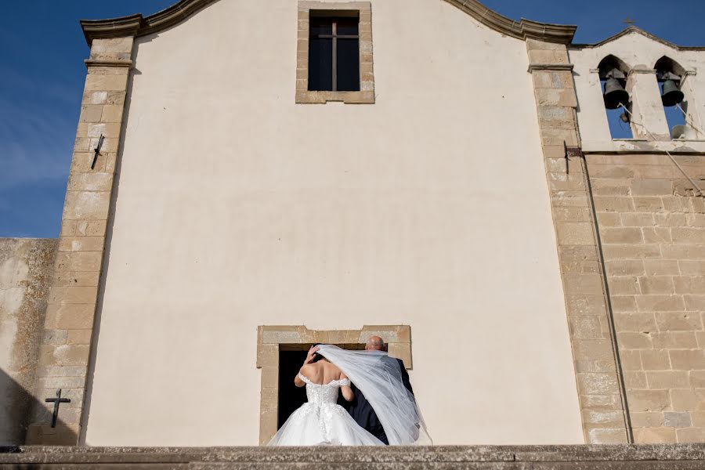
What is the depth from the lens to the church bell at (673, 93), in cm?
813.3
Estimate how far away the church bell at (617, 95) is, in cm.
813.3
